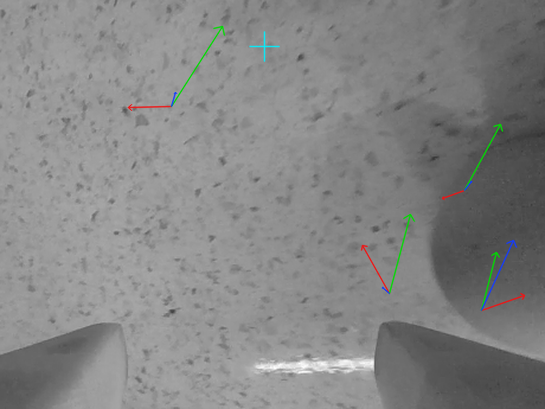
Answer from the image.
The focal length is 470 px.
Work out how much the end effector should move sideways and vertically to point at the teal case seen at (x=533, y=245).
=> right 2.0 in; up 0.9 in
